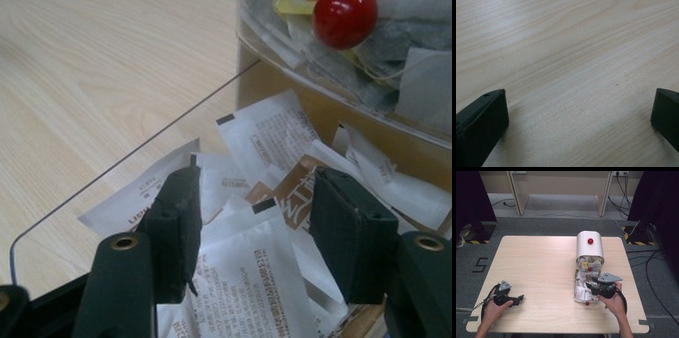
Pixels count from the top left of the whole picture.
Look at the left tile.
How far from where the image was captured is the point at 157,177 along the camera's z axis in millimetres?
155

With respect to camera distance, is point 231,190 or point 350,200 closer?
point 350,200

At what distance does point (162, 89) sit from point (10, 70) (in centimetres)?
16.4

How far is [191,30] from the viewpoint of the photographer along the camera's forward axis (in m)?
0.374

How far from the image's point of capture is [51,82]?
0.986 ft

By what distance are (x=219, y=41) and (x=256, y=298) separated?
0.322 m

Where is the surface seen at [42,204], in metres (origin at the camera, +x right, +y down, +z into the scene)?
(-0.124, 0.024, 0.207)

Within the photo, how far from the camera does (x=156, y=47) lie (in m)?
0.346

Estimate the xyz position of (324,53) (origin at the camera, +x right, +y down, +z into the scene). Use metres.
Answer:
(0.035, -0.041, 0.108)

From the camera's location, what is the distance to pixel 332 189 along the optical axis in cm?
8.4

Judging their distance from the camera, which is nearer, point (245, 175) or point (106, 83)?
point (245, 175)

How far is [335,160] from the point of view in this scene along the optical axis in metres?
0.156

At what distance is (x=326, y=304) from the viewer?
0.119 m

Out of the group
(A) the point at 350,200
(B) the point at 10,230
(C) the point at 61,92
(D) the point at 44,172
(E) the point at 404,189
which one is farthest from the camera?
(C) the point at 61,92

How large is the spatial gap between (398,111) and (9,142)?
0.894 ft

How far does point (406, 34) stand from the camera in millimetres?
86

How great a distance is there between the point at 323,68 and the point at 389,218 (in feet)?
0.217

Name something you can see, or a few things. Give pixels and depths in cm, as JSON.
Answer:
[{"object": "sachets", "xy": [262, 232], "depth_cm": 10.1}]
